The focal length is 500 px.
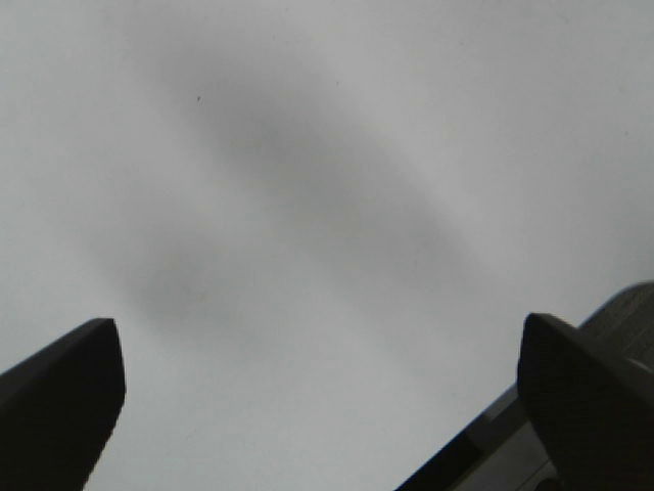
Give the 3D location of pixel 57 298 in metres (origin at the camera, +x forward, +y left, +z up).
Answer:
(0.249, 0.131, -0.037)

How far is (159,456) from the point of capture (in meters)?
0.26

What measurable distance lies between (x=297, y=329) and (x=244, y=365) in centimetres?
3.3

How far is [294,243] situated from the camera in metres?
0.26

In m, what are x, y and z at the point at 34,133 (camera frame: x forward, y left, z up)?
(0.248, 0.141, 0.044)

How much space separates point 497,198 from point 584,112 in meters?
0.07

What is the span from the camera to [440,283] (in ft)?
0.90

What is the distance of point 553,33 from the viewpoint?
0.933 feet

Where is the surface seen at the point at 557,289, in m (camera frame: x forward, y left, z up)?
(0.283, -0.130, -0.037)

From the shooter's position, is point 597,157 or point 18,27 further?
point 597,157

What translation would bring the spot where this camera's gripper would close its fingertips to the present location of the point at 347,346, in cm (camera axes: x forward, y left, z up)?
(14.7, -1.2, -3.4)

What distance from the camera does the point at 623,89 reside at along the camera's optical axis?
0.29 meters

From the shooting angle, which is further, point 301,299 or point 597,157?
point 597,157

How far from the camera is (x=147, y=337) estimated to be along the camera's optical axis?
0.26 m

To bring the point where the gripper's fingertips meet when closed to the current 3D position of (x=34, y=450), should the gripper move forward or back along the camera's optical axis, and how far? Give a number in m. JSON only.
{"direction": "back", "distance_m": 0.035}

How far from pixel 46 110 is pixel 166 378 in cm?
14.5

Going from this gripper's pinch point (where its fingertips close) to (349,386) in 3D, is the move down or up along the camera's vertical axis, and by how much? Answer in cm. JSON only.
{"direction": "down", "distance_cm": 5.5}

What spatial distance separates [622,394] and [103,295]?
0.757ft

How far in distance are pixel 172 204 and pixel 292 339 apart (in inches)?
3.67

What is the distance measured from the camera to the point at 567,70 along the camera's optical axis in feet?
0.94

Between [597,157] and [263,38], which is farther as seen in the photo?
[597,157]

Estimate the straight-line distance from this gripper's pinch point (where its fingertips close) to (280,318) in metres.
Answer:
0.15

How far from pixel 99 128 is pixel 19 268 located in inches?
3.07

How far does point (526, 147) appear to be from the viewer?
282mm

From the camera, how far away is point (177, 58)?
10.10 inches
